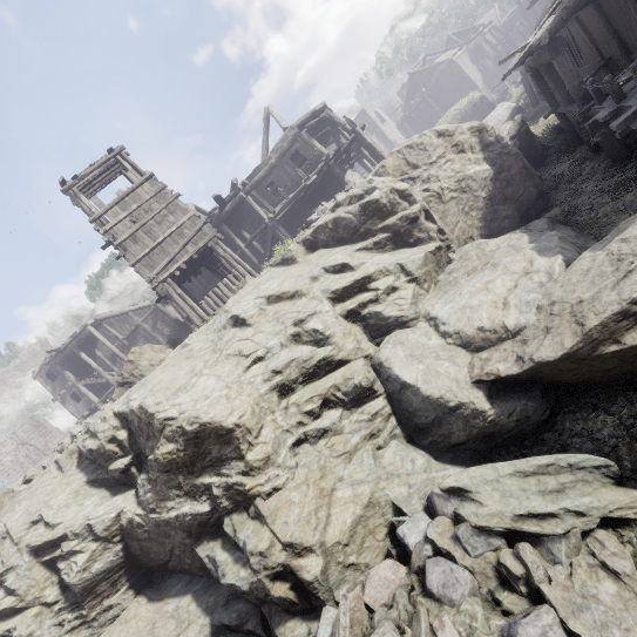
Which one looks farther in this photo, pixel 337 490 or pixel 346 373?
pixel 346 373

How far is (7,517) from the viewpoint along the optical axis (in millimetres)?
9537

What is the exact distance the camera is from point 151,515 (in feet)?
26.7

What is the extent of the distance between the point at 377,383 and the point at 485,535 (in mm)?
3762

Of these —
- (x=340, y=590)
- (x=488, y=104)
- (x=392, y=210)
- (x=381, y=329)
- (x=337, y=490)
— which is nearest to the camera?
(x=340, y=590)

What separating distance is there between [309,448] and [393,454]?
71.6 inches

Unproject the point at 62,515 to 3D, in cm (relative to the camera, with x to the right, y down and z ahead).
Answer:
(-611, 471, 885)

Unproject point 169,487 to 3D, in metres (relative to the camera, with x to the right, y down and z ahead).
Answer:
(-3.22, 3.65, 8.01)

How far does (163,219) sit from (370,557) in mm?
15441

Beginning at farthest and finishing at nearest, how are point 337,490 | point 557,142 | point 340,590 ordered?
point 557,142
point 337,490
point 340,590

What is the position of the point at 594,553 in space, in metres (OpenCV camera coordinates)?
(3.72, 3.17, 5.00)

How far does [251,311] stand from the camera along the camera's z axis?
10.1m

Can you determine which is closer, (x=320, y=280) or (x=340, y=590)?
(x=340, y=590)

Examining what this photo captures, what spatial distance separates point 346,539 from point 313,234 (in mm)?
9135

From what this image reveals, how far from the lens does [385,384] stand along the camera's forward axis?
8.84 metres

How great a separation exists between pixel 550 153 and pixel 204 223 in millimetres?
17240

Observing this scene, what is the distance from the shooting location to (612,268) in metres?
6.53

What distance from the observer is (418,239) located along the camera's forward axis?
12.1m

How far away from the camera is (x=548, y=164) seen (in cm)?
1784

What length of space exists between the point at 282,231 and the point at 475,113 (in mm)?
25263

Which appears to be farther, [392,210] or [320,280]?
[392,210]

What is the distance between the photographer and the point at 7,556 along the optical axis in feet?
28.8

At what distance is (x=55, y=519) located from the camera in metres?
8.74
